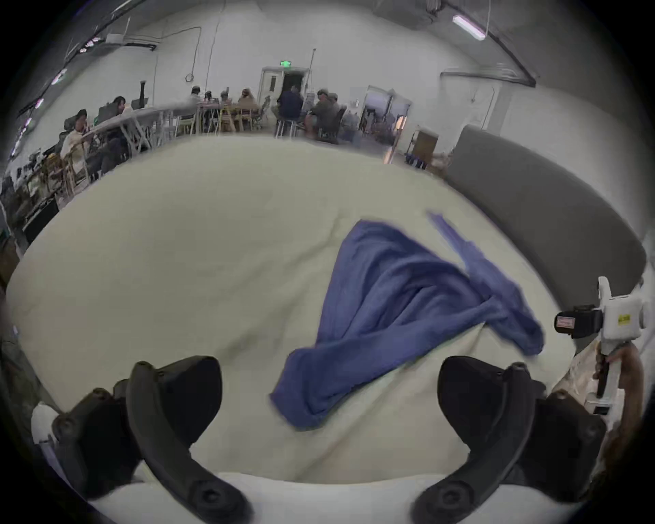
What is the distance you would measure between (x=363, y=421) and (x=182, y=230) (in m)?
0.392

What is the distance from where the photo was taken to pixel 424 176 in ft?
3.673

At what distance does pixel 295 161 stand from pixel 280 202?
372 millimetres

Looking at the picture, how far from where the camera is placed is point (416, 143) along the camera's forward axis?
4453mm

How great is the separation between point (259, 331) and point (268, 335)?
0.038 ft

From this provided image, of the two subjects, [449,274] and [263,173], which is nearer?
[449,274]

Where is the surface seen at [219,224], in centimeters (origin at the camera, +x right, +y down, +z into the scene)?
(-19.8, -6.9, 31.7)

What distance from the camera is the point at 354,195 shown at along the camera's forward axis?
53.1 centimetres

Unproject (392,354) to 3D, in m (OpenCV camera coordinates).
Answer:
(0.074, 0.106, 0.200)

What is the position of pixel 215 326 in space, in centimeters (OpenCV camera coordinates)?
(-12.6, 7.2, 18.8)

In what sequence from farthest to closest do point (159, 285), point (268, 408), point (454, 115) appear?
point (454, 115), point (159, 285), point (268, 408)

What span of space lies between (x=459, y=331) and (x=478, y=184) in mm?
1186

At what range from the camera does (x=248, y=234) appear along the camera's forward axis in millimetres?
314

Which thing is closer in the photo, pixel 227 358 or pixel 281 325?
pixel 227 358

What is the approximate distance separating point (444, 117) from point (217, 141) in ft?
27.474

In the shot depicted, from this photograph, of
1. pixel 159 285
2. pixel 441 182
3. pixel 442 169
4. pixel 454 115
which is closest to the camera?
pixel 159 285

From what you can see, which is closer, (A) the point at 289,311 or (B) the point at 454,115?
(A) the point at 289,311

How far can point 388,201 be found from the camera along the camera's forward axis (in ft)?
1.863

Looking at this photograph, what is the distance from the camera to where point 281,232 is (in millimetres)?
335

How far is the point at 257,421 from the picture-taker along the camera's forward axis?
132 millimetres

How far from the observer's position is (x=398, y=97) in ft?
16.281

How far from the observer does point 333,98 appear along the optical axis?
10.659 ft

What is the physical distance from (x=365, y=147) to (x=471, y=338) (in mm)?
5914
